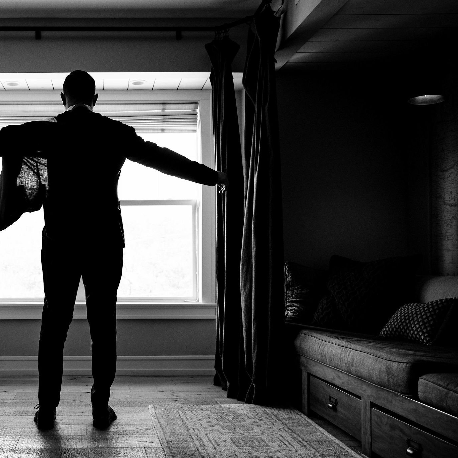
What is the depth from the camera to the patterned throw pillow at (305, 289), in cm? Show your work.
Edges: (304, 265), (304, 324)
Real size across the view ≈ 36.1 cm
Size in pixels = 324 - 265 = 59 px
Focal length ≈ 530 px
Depth = focal length · real size / size in pixels = 530 · 36.1 / 59 = 324.3 cm
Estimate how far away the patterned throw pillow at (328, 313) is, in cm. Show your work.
Edges: (330, 293), (330, 328)
Real size across the view ≈ 20.2 cm
Size in pixels = 328 - 293 = 35 px
Depth = focal length · real size / size in pixels = 530 · 20.2 / 35 = 305.9 cm
